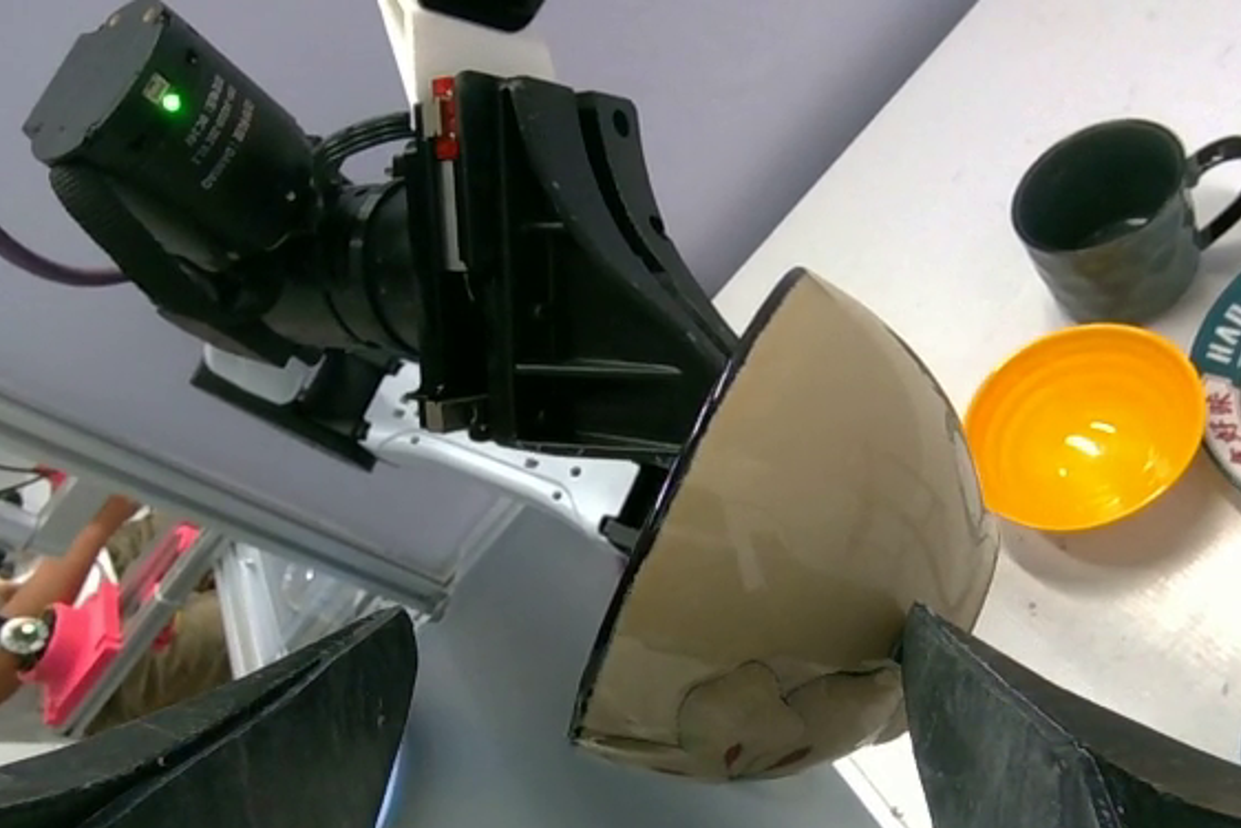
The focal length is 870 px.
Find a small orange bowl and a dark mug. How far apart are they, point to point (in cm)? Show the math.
Small orange bowl: at (1087, 425), depth ~ 50.1 cm
Dark mug: at (1100, 210), depth ~ 52.5 cm
Offset across the image ~ 13.5 cm
Depth offset = 52.5 - 50.1 = 2.4 cm
Total distance = sqrt(offset across the image**2 + depth offset**2) = sqrt(13.5**2 + 2.4**2) = 13.7 cm
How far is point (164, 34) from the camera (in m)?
0.23
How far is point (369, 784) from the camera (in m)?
0.13
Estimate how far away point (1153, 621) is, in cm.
45.7
